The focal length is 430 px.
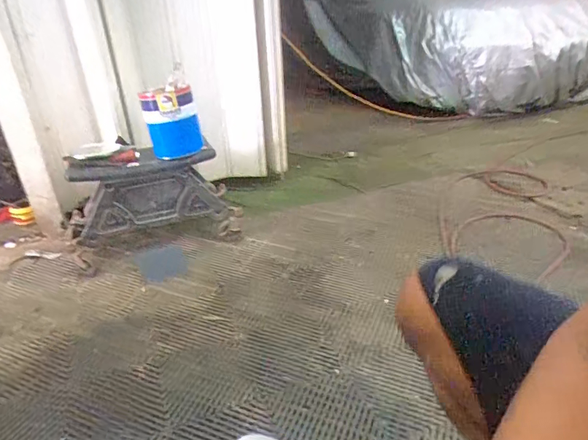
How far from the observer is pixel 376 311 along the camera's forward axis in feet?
3.78

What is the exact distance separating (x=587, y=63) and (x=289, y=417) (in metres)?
2.50

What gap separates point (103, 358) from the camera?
1062 mm

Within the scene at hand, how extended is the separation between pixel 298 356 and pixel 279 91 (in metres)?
1.15

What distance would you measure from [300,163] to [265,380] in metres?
1.19

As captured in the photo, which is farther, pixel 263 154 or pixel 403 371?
pixel 263 154

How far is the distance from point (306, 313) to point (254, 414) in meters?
0.32

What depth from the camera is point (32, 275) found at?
4.472 feet

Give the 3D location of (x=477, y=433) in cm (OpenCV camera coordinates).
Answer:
(20.7, 24.0, 48.5)

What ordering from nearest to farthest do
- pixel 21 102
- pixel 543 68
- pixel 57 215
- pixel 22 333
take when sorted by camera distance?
1. pixel 22 333
2. pixel 21 102
3. pixel 57 215
4. pixel 543 68

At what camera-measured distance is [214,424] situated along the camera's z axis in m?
0.90

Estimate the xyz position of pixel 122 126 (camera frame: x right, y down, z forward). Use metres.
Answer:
(-0.609, -0.332, 1.525)

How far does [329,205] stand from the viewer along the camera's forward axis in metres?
1.73

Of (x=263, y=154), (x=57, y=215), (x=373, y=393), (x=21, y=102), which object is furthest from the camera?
(x=263, y=154)

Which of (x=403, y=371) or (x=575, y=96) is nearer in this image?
(x=403, y=371)

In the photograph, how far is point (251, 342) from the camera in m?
1.08

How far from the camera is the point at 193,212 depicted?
1.45 metres

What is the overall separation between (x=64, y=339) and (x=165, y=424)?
0.40m

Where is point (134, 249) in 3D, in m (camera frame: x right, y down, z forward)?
(-0.532, 0.099, 1.438)

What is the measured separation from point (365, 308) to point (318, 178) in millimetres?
1028

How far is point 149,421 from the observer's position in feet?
2.98

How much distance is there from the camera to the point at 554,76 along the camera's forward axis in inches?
91.55

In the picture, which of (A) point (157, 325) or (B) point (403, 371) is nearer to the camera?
(B) point (403, 371)
